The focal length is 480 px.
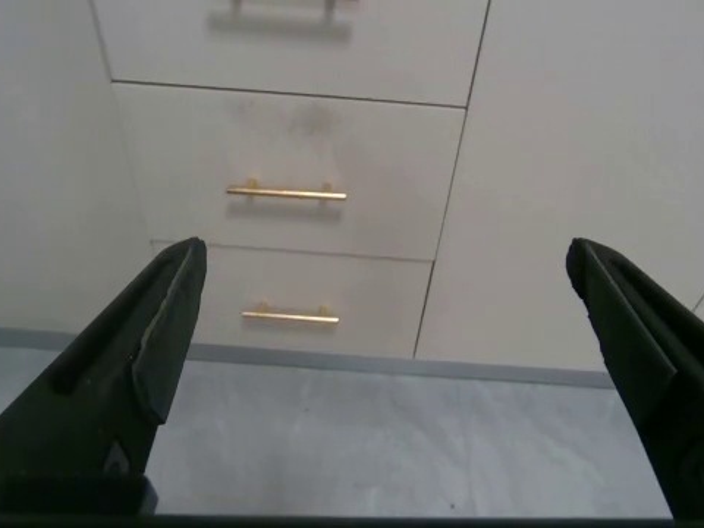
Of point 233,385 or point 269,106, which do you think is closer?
point 269,106

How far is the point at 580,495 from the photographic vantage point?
2.333 feet

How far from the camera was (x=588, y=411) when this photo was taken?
2.665 ft

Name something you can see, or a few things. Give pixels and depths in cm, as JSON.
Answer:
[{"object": "drawers", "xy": [291, 167], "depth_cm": 56.1}]

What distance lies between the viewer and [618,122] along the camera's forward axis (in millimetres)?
507

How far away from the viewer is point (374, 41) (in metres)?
0.469

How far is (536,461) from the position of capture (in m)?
0.744

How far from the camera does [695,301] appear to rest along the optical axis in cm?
66.3

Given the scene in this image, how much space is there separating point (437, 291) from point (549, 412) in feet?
1.099

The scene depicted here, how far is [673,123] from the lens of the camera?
50.5cm

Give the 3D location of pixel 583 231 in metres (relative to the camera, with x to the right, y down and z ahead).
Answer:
(0.291, -0.041, 0.597)

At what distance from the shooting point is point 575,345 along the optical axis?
0.723 m

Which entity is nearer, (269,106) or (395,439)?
(269,106)

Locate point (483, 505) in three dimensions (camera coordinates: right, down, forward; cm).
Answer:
(19.3, 35.5, 69.6)

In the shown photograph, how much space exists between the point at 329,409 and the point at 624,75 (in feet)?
2.034

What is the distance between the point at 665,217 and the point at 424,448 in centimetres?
47.4

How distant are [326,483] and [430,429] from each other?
0.188 meters
